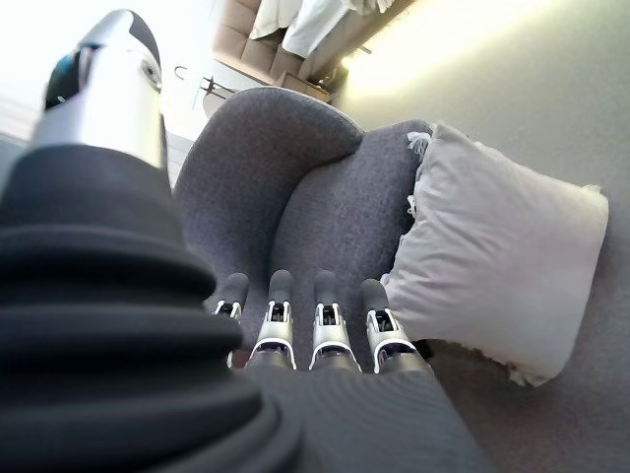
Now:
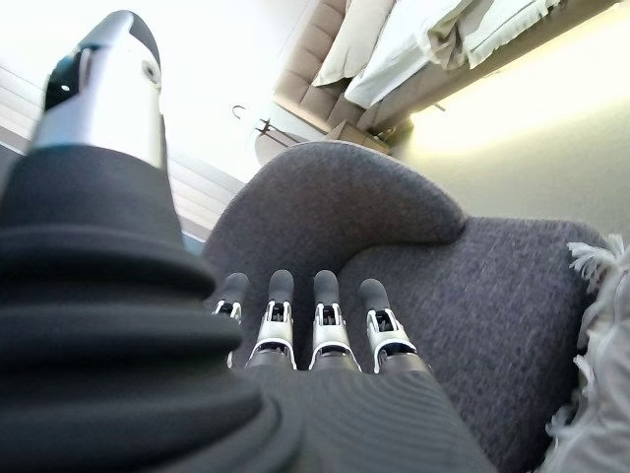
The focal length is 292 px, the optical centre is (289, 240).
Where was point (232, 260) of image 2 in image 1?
[199, 201]
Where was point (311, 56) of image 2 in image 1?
[245, 8]
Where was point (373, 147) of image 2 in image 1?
[314, 95]
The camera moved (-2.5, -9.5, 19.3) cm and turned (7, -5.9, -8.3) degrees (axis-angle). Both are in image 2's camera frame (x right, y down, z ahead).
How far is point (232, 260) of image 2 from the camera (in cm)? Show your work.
In image 1: (199, 201)
Lens distortion: small
Corrected for the turn = (199, 201) rotated by (-7, 5.9, 8.3) degrees = (235, 227)
Parallax in y = 227 − 260 = -33 px
Pixels from centre = 227 − 240 = -13 px
Depth = (focal length × move down − pixels from centre × move ahead) / parallax = (292 × (-9.5) − (-13) × 19.3) / (-33) = (-2774 − (-250.9)) / (-33) = -2523.1 / (-33) = 76.5 cm
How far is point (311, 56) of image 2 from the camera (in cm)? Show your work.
In image 1: (245, 8)
Lens distortion: small
Corrected for the turn = (245, 8) rotated by (-7, 5.9, 8.3) degrees = (306, 61)
Parallax in x = 306 − 311 = -5 px, too small to triangulate
Estimated depth ≈ 200.4 cm
